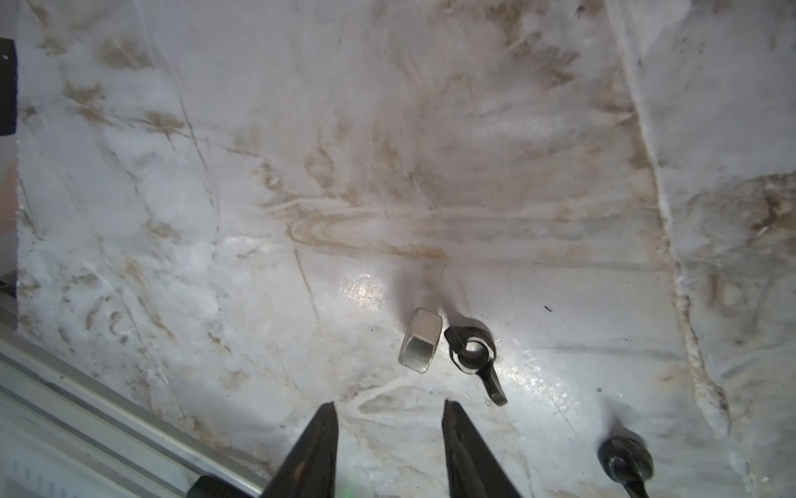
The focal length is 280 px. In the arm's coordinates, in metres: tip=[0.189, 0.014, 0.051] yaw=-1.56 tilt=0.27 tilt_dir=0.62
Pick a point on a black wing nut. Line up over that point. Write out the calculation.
Black wing nut: at (472, 351)
Going straight down, the gripper lands at: (405, 346)
Offset right in the image: about 0.031 m
Offset up in the image: about 0.004 m
Image right, in the arm's axes = (cos(yaw), sin(yaw)) = (cos(-1.56), sin(-1.56)) = (0.011, -1.000)
Image up, in the arm's axes = (-sin(yaw), cos(yaw)) = (1.000, 0.011)
Move = offset right * image right + offset up * image up = 0.031 * (0.011, -1.000) + 0.004 * (1.000, 0.011) = (0.004, -0.031) m
Target = tip + move = (0.189, 0.014) + (0.004, -0.031) = (0.193, -0.017) m
Length of the move = sqrt(0.004^2 + (-0.031)^2) = 0.031 m
Lined up to begin with (within 0.02 m)? 0.031 >= 0.02, so no
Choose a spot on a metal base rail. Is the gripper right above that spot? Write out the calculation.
Metal base rail: at (86, 405)
Going straight down, the gripper lands at: (405, 346)
Offset right in the image: about -0.224 m
Offset up in the image: about -0.064 m
Image right, in the arm's axes = (cos(yaw), sin(yaw)) = (cos(-1.56), sin(-1.56)) = (0.011, -1.000)
Image up, in the arm's axes = (-sin(yaw), cos(yaw)) = (1.000, 0.011)
Move = offset right * image right + offset up * image up = -0.224 * (0.011, -1.000) + (-0.064) * (1.000, 0.011) = (-0.066, 0.223) m
Target = tip + move = (0.189, 0.014) + (-0.066, 0.223) = (0.123, 0.237) m
Length of the move = sqrt((-0.066)^2 + 0.223^2) = 0.233 m
Lined up (within 0.02 m)? 0.233 >= 0.02, so no
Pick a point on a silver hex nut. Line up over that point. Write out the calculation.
Silver hex nut: at (420, 340)
Going straight down, the gripper lands at: (405, 346)
Offset right in the image: about 0.008 m
Offset up in the image: about 0.016 m
Image right, in the arm's axes = (cos(yaw), sin(yaw)) = (cos(-1.56), sin(-1.56)) = (0.011, -1.000)
Image up, in the arm's axes = (-sin(yaw), cos(yaw)) = (1.000, 0.011)
Move = offset right * image right + offset up * image up = 0.008 * (0.011, -1.000) + 0.016 * (1.000, 0.011) = (0.016, -0.008) m
Target = tip + move = (0.189, 0.014) + (0.016, -0.008) = (0.205, 0.006) m
Length of the move = sqrt(0.016^2 + (-0.008)^2) = 0.018 m
Lined up to begin with (within 0.02 m)? 0.018 < 0.02, so yes
